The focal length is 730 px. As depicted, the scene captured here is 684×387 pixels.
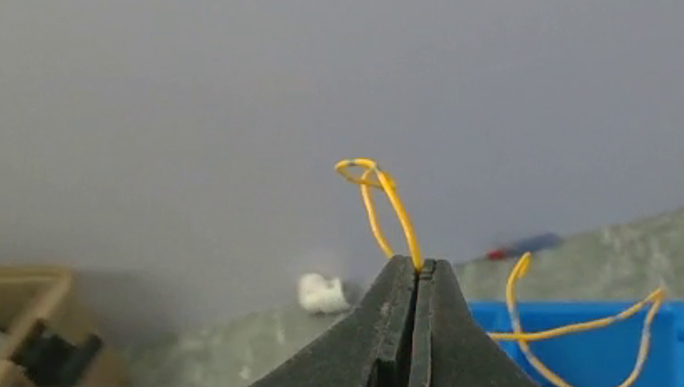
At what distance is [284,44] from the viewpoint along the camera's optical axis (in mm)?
703

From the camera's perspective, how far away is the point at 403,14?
2.223 feet

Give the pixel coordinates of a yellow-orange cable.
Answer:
(404,215)

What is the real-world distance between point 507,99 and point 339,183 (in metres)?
0.20

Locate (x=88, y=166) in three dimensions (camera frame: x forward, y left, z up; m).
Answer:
(0.801, 0.261, 0.028)

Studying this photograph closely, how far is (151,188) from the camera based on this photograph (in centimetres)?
81.4

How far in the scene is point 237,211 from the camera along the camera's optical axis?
2.721ft

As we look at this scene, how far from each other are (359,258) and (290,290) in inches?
3.88

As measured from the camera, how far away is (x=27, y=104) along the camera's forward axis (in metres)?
0.76

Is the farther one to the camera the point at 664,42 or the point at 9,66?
the point at 9,66

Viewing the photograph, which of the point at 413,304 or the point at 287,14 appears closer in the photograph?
the point at 413,304

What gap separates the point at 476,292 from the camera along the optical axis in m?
0.81

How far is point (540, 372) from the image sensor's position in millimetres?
651

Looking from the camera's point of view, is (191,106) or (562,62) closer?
(562,62)

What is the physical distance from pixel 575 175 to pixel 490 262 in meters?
0.14

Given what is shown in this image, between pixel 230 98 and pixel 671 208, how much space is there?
50.8 centimetres

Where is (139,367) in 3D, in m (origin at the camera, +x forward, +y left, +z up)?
(0.906, 0.235, -0.206)

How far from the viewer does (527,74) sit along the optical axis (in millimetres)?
709
